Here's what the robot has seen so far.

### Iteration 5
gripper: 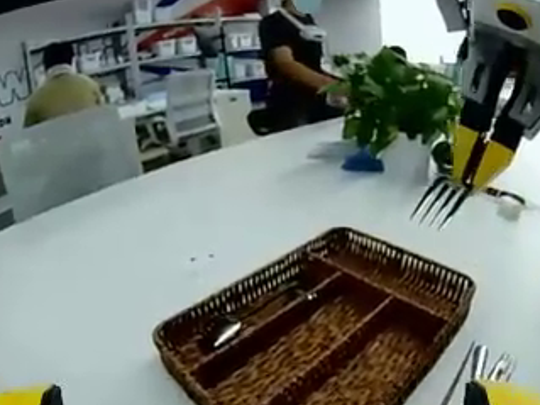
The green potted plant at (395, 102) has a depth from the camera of 78.3 cm.
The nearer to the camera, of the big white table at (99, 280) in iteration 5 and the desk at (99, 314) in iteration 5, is the desk.
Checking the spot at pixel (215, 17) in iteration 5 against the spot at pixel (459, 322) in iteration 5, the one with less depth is the spot at pixel (459, 322) in iteration 5.

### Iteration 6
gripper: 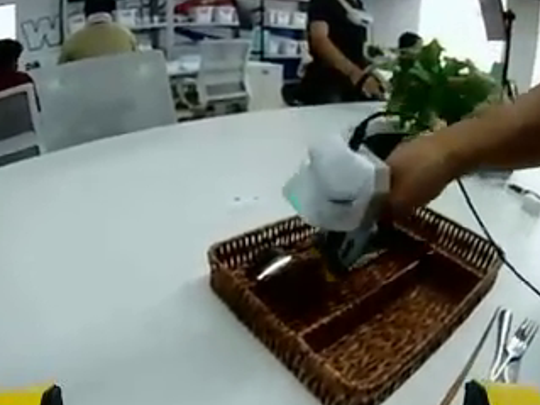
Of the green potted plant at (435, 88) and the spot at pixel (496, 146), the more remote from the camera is the green potted plant at (435, 88).

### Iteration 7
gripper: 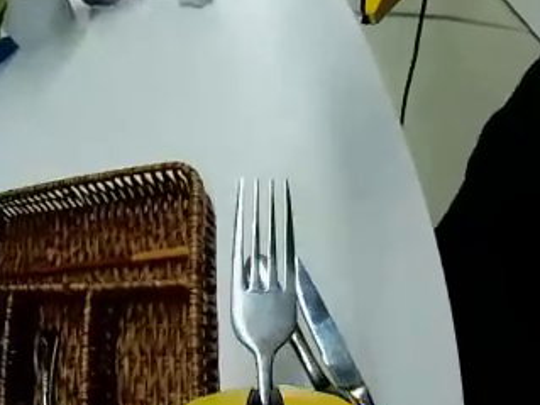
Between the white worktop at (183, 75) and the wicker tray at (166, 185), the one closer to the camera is the wicker tray.
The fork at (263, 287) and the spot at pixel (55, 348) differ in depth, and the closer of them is the fork at (263, 287).
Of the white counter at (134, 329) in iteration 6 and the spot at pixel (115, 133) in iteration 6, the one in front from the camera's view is the white counter at (134, 329) in iteration 6.

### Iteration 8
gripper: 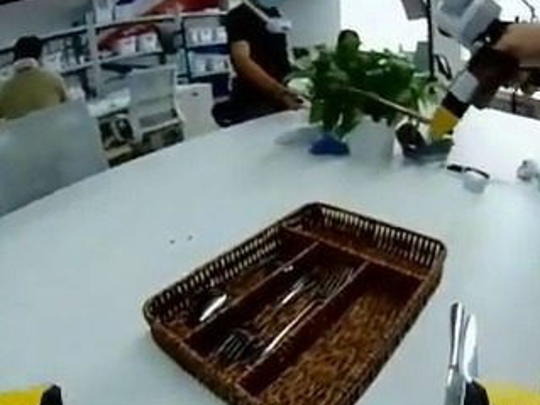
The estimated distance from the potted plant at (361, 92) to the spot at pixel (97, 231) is 68.3 cm.
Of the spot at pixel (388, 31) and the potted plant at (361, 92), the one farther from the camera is the spot at pixel (388, 31).

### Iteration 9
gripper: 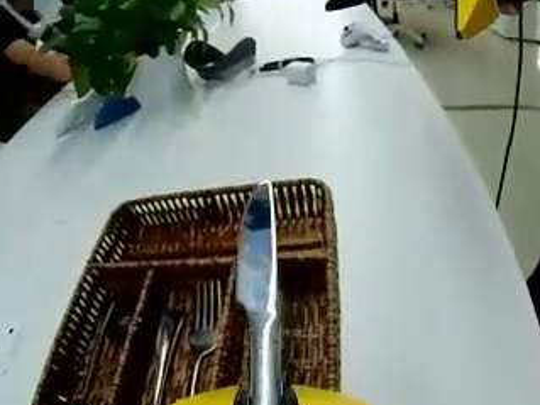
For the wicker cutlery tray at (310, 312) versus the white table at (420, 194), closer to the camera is the wicker cutlery tray.
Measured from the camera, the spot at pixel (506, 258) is 30.0 cm away.
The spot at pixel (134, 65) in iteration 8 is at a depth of 473.3 cm.
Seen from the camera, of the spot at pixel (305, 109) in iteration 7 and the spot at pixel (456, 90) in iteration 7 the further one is the spot at pixel (456, 90) in iteration 7.
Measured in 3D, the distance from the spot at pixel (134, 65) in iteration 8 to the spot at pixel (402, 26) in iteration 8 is 400.0 cm.
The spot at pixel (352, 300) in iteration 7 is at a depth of 26.4 cm.
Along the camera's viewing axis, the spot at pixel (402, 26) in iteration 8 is 468.6 cm out.
